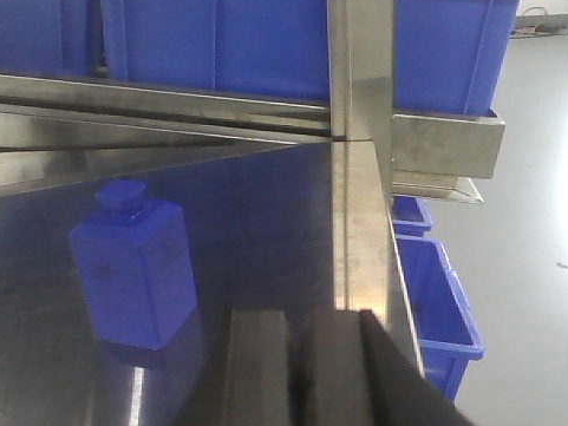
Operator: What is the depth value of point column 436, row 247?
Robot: about 111.8 centimetres
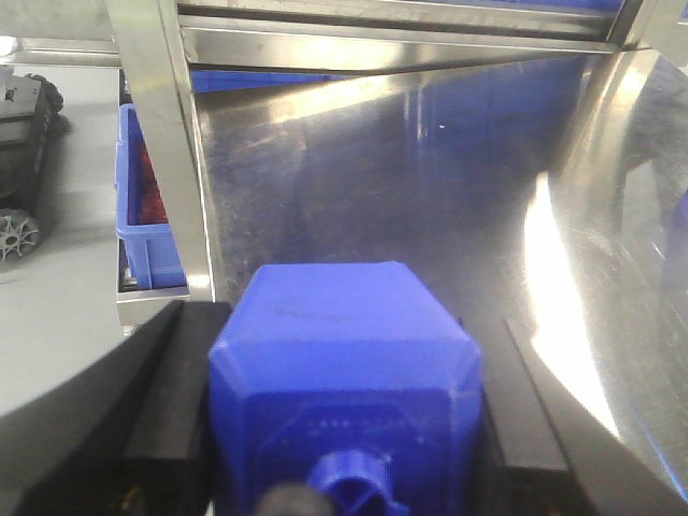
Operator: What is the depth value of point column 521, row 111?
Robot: about 59.1 centimetres
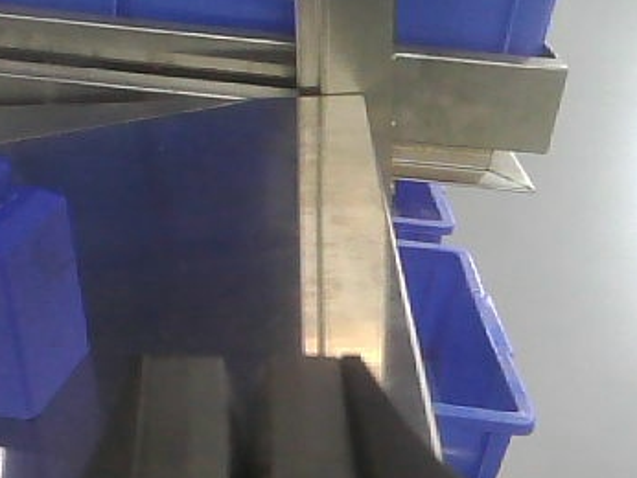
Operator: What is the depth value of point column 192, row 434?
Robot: about 9.6 centimetres
